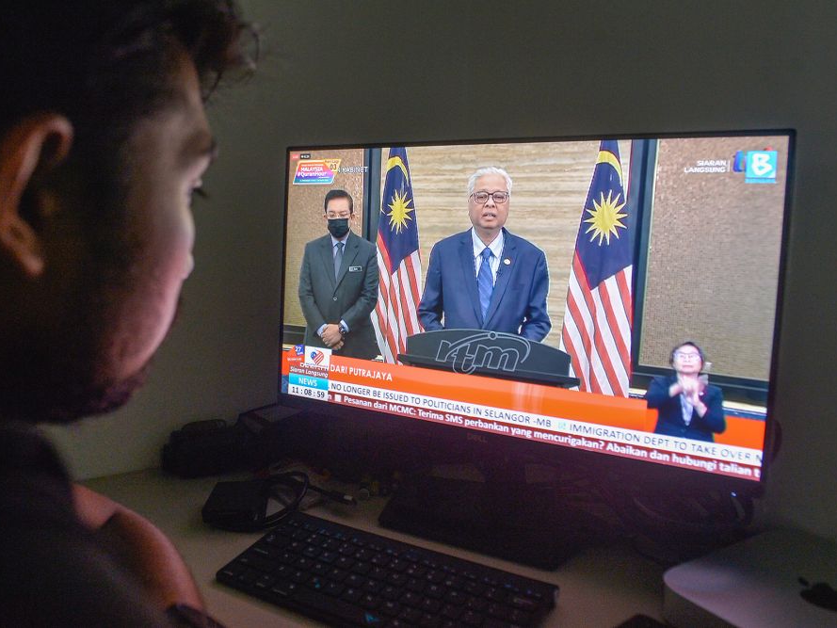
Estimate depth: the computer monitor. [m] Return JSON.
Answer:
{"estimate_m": 0.894}
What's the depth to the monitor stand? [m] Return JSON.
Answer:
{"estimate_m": 0.900}
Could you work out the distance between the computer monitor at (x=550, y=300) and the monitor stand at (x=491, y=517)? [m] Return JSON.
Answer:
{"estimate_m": 0.231}
